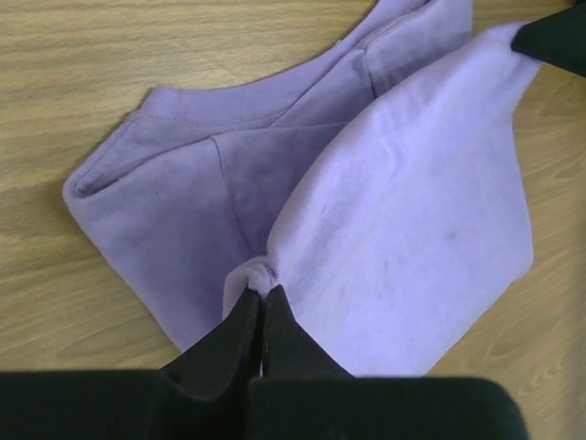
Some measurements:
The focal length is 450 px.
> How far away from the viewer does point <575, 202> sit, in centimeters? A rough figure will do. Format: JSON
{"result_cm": 43}
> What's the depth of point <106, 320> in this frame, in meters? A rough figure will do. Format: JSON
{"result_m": 0.21}
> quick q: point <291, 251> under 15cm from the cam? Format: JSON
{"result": false}
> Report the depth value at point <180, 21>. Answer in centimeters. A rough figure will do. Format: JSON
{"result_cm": 21}
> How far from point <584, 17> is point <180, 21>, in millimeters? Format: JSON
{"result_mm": 200}
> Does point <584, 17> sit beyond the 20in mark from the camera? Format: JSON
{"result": false}
